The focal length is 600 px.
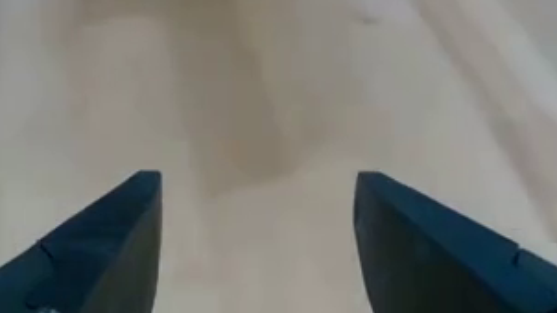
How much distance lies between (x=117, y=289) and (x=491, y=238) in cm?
4.9

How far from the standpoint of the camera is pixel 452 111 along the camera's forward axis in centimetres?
30.3

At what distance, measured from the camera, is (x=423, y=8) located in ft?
1.116

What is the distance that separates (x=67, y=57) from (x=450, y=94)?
0.207 metres

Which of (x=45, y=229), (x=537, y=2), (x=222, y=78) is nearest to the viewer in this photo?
(x=45, y=229)

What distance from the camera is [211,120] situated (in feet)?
0.989

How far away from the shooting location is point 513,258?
7.7 centimetres

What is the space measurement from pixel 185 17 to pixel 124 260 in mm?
284

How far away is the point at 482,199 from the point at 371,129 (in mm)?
58

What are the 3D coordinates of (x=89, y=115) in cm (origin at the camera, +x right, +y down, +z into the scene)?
(-9.9, -2.2, 30.5)

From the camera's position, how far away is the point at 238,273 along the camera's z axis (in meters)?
0.260

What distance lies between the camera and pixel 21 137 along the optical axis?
29.9 centimetres

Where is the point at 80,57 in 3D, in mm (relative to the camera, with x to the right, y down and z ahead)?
(-113, -56, 326)

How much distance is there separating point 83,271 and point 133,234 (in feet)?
0.041

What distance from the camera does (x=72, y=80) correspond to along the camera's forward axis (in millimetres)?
317

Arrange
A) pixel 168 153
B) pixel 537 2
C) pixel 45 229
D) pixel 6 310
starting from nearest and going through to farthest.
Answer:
pixel 6 310 → pixel 45 229 → pixel 168 153 → pixel 537 2

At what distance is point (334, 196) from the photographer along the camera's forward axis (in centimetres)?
27.9

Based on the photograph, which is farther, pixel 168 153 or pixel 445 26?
pixel 445 26

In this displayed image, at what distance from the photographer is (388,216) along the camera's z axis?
0.093 m

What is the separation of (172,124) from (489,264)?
9.49 inches

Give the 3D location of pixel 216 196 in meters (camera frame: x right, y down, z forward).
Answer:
(-0.029, 0.018, 0.279)

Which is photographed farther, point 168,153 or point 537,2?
point 537,2

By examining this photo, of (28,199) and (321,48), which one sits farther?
(321,48)
